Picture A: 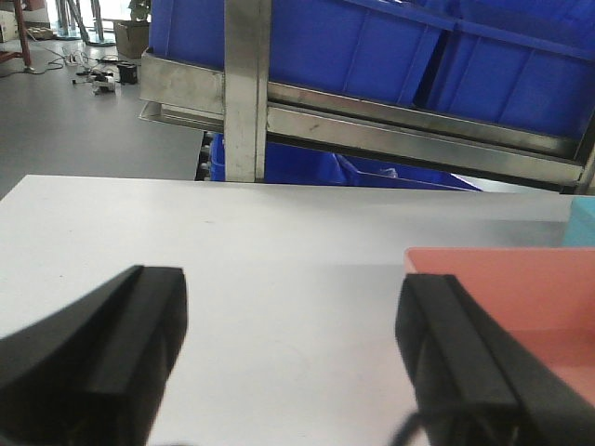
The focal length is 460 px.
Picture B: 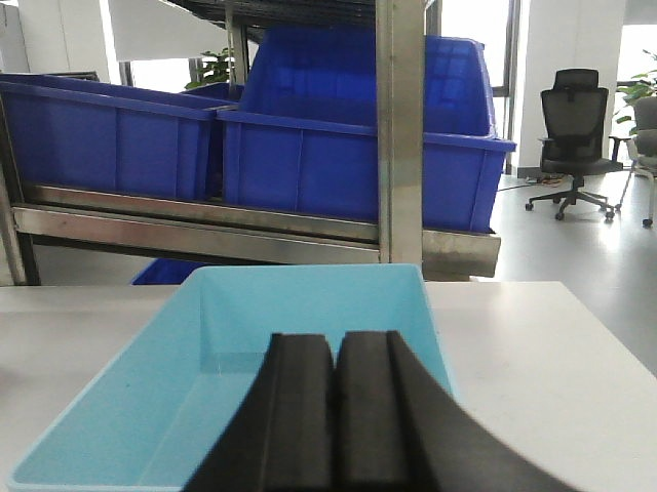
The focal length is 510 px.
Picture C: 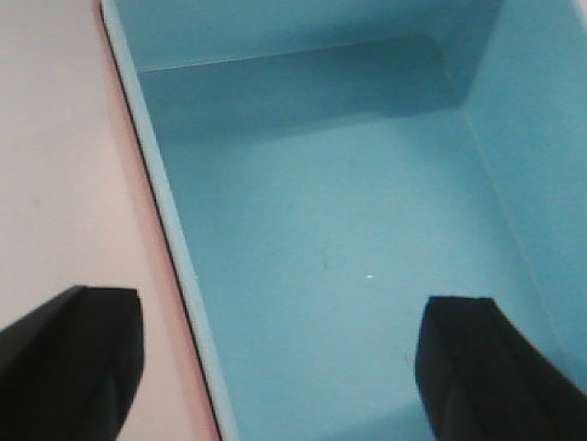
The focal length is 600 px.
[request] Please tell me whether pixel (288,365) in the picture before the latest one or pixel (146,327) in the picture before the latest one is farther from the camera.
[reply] pixel (146,327) in the picture before the latest one
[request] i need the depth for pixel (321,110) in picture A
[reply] 72.8 centimeters
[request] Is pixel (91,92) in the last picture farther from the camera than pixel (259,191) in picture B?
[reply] no
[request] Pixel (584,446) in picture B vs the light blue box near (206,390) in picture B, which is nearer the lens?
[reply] pixel (584,446) in picture B
